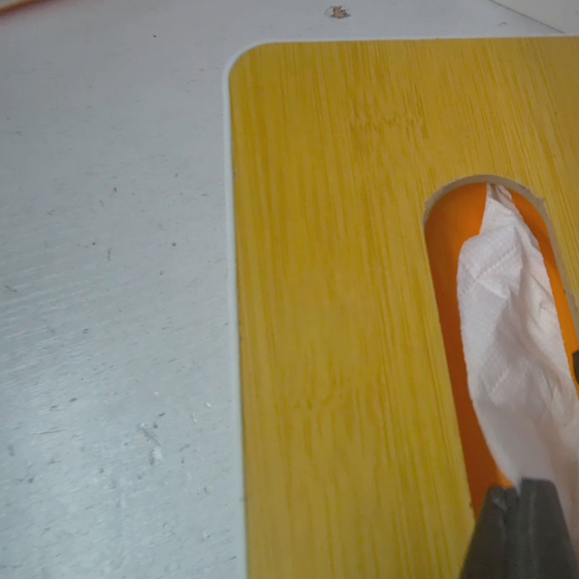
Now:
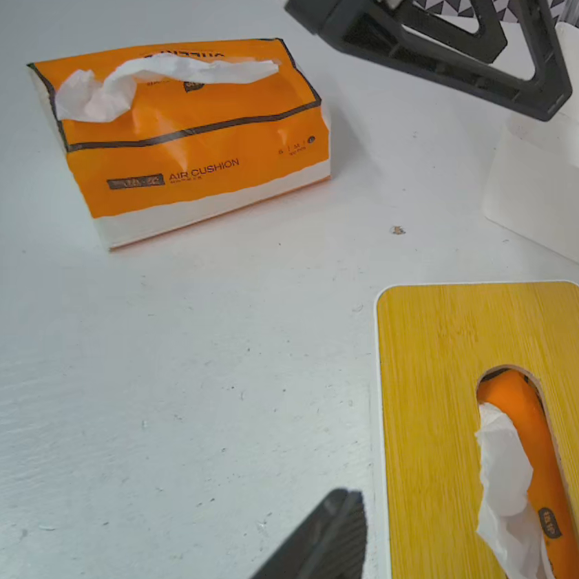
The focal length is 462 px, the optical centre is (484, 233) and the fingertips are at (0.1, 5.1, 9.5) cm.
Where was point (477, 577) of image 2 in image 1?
[423, 557]
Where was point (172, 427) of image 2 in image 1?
[3, 303]
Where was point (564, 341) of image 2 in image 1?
out of view
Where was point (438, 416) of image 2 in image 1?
[348, 268]
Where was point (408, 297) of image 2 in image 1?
[292, 61]
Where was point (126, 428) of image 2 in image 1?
out of view
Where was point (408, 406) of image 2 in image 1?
[293, 252]
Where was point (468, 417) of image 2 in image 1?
[409, 267]
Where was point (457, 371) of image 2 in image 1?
[387, 189]
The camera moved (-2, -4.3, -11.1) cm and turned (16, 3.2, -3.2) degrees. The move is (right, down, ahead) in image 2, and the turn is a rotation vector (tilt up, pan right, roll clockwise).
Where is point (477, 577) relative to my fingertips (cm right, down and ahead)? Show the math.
Match in image 1: (423, 557)
Lens distortion: small
Without the rotation = (423, 557) rotated by (-16, -3.2, 3.2) degrees = (345, 804)
Disparity in y = 804 − 577 = 227 px
Pixels from centre = 804 − 233 = 571 px
Depth = (focal length × move down − pixels from centre × move ahead) / disparity = (462 × (-4.3) − 571 × (-11.1)) / 227 = (-1986.6 − (-6338.1)) / 227 = 4351.5 / 227 = 19.2 cm
Right of the camera ≈ -0.4 cm
Down from the camera ≈ 13.4 cm
From the fingertips = (right, down, depth) − fingertips = (-0.4, 13.4, 19.2) − (0.1, 5.1, 9.5) = (-0.5, 8.3, 9.7) cm
Would the fingertips close on that exact spot? no
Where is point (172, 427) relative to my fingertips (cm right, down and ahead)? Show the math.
Match in image 1: (3, 303)
Lens distortion: small
Without the rotation = (3, 303) rotated by (-16, -3.2, 3.2) degrees = (-105, 421)
Disparity in x = -105 − 172 = -277 px
Pixels from centre = -105 − 484 = -589 px
Depth = (focal length × move right − pixels from centre × move ahead) / disparity = (462 × (-2) − (-589) × (-11.1)) / (-277) = (-924 − 6537.9) / (-277) = -7461.9 / (-277) = 26.9 cm
Right of the camera ≈ -18.4 cm
Down from the camera ≈ 10.6 cm
From the fingertips = (right, down, depth) − fingertips = (-18.4, 10.6, 26.9) − (0.1, 5.1, 9.5) = (-18.5, 5.5, 17.4) cm
Would the fingertips close on that exact spot? no
